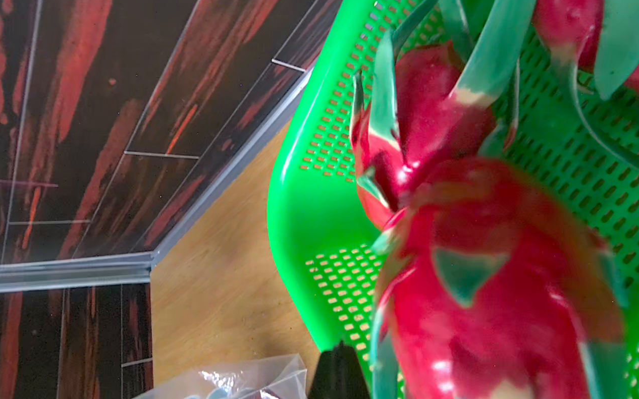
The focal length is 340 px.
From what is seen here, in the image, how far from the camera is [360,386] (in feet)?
0.26

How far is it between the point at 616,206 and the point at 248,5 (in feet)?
1.12

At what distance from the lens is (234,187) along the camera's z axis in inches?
21.42

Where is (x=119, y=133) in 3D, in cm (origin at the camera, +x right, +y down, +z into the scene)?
(-26.4, -8.3, 45.0)

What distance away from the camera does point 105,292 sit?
32.60 inches

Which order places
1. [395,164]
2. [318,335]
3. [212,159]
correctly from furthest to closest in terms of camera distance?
[212,159]
[318,335]
[395,164]

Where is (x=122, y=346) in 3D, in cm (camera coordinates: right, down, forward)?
(-44.8, 31.0, 80.8)

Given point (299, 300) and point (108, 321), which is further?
point (108, 321)

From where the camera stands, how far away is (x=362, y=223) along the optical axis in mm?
300

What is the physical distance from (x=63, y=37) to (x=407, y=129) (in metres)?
0.34

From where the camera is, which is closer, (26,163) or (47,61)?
(47,61)

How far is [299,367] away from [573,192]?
29.2 cm

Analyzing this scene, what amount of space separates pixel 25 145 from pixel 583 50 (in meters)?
0.55

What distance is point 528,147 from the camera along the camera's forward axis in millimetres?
224

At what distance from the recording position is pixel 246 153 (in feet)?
1.72

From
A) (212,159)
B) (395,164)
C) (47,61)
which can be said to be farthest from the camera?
(212,159)

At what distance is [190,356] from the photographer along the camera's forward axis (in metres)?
0.62

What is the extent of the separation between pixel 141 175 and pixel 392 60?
503mm

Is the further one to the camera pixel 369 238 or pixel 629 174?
pixel 369 238

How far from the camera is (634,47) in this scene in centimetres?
12.7

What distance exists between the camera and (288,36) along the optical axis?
38.6 centimetres

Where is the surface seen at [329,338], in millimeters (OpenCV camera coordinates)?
(7, 82, 225)

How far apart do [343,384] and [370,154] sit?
12.7 centimetres
